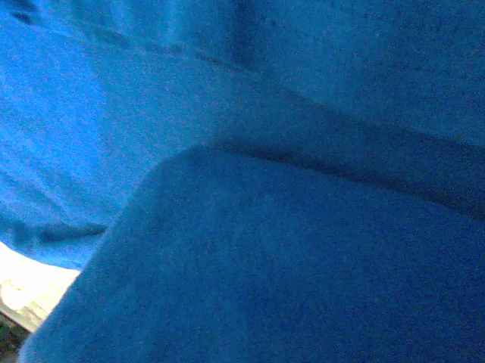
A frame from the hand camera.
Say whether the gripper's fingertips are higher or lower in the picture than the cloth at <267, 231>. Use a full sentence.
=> The gripper's fingertips are lower in the picture.
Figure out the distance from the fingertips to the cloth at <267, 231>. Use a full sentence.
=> The separation between the fingertips and the cloth at <267, 231> measures 4.0 cm.
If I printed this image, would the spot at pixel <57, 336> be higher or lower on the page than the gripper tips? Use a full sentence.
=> The spot at pixel <57, 336> is lower in the image.
